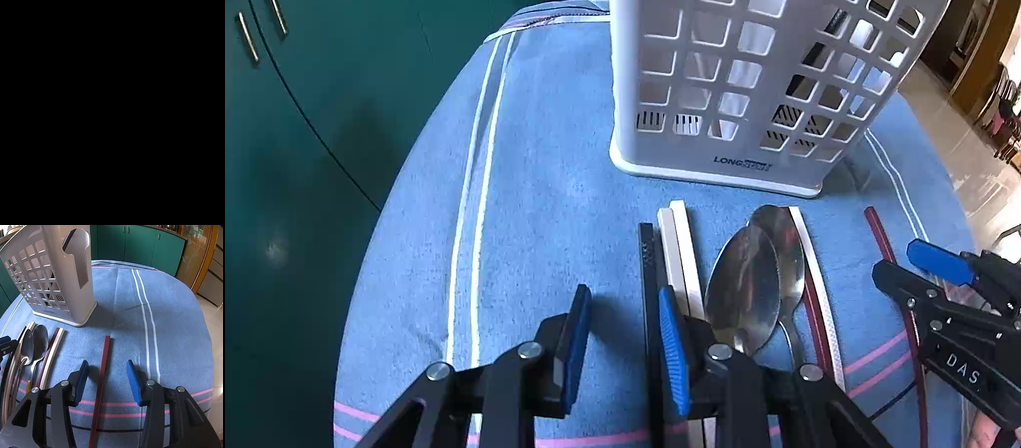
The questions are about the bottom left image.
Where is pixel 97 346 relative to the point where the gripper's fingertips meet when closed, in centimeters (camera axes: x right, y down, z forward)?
(-1.5, -2.3, 1.1)

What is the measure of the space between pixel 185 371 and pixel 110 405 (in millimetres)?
114

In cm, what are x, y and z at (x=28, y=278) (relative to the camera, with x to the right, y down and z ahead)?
(-10.5, -7.5, 8.8)

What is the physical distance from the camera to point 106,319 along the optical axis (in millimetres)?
164

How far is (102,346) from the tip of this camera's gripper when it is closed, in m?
0.027

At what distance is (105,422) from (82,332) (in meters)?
0.125

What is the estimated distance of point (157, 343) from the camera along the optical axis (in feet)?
0.470

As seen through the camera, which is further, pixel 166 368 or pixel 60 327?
pixel 60 327

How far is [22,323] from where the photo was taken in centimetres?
15.6

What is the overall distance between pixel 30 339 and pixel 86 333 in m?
0.086

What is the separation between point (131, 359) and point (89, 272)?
0.422 ft

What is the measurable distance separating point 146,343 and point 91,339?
76 mm

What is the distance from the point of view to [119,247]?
45.19 inches

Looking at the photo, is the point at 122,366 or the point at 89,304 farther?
the point at 89,304

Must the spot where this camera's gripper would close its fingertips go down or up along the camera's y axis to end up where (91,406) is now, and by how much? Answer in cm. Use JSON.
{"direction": "down", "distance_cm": 4.3}

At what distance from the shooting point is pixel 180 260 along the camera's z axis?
0.997 meters

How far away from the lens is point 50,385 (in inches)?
4.22

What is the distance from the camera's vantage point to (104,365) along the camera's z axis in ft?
0.415

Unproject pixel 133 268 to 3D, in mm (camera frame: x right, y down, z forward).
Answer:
(68, -204, 264)

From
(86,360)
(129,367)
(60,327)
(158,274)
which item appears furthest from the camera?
(158,274)

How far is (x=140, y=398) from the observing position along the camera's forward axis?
6.3 cm

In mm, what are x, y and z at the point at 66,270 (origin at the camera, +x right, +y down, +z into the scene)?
(-44, -65, 84)

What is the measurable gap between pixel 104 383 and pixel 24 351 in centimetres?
12.6

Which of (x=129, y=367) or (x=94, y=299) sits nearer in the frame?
(x=129, y=367)

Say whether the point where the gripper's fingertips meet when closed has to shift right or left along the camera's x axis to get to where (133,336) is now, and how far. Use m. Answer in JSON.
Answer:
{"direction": "right", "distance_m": 0.035}

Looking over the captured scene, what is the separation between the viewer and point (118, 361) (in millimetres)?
130

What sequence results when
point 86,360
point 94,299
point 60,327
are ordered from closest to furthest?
point 86,360, point 60,327, point 94,299
